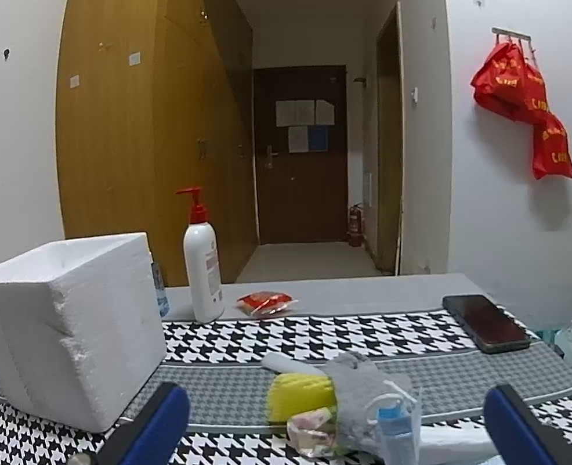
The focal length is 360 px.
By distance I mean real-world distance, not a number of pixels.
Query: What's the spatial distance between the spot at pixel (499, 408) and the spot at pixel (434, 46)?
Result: 170 centimeters
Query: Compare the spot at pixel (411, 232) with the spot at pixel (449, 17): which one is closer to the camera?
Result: the spot at pixel (449, 17)
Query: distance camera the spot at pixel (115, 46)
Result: 140 centimeters
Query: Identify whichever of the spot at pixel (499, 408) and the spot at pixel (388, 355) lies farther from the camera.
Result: the spot at pixel (388, 355)
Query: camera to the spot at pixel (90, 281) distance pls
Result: 29 centimeters
